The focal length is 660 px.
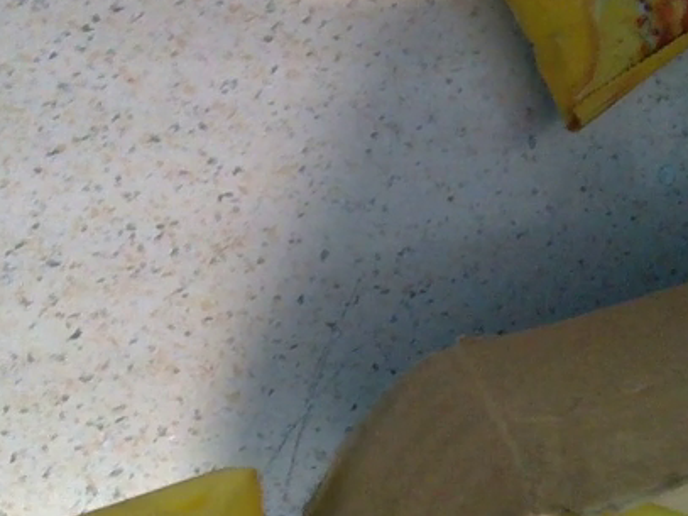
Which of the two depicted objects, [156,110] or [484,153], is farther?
[484,153]

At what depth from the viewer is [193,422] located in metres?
0.242

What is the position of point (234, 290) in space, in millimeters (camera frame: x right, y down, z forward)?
(-40, 12, 243)

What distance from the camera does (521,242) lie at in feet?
0.858

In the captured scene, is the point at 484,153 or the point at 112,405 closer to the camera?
the point at 112,405

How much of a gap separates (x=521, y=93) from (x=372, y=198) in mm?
74

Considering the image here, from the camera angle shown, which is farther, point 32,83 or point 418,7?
point 418,7

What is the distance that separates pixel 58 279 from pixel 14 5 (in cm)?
9.4

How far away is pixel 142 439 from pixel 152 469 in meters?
0.012

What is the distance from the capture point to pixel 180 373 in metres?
0.241

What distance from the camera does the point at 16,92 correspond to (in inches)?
9.04

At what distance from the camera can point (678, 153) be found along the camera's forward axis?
0.273m

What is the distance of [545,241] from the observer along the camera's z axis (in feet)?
0.864

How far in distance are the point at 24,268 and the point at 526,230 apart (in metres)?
0.186

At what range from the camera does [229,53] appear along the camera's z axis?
241mm

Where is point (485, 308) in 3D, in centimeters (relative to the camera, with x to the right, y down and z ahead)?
(5.7, 2.0, 26.0)

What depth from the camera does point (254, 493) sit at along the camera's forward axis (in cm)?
8.9

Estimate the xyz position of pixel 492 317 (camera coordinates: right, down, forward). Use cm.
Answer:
(6.0, 2.4, 26.0)

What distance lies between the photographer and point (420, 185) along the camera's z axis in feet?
0.834

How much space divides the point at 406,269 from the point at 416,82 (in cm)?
7.2

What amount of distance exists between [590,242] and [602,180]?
2.6 cm
